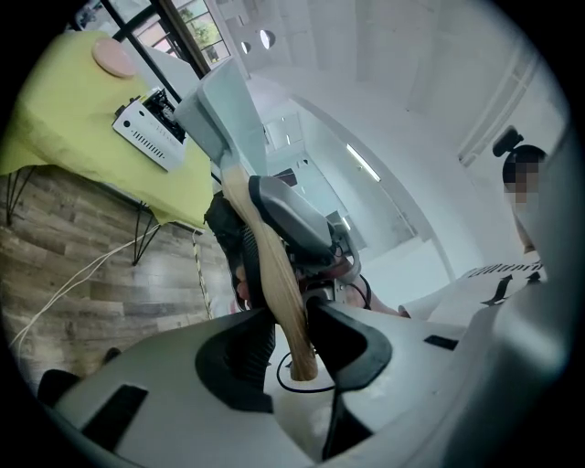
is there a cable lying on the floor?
yes, there is

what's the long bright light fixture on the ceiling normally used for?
lighting up the room

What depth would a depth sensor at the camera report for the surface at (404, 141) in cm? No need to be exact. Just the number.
133

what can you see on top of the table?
a yellow-green cloth, a white boxy device and a round pinkish thing

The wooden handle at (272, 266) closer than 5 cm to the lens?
no

